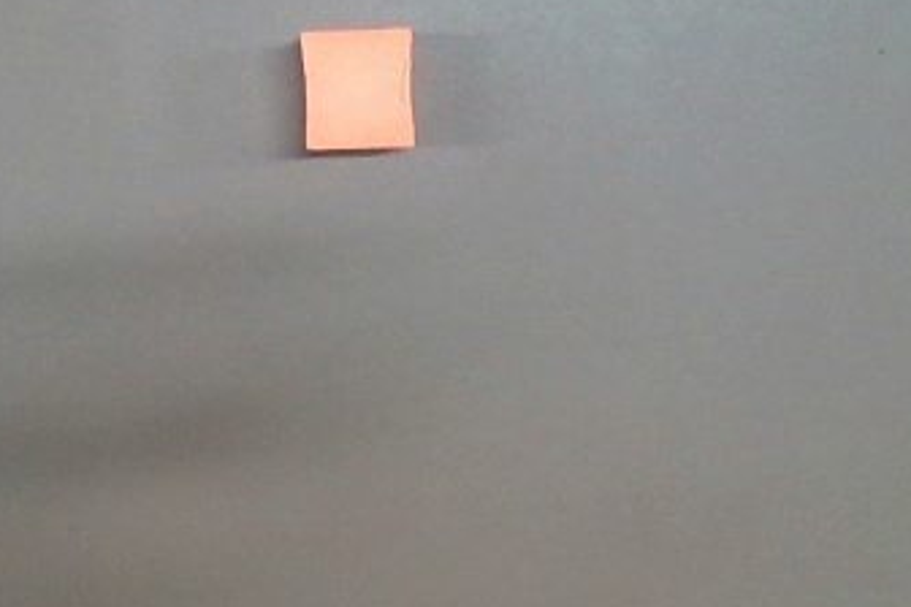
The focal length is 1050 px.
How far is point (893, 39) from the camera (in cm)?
60.0
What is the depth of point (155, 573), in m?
0.693
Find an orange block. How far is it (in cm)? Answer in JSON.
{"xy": [359, 88], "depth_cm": 57.5}
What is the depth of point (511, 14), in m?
0.605
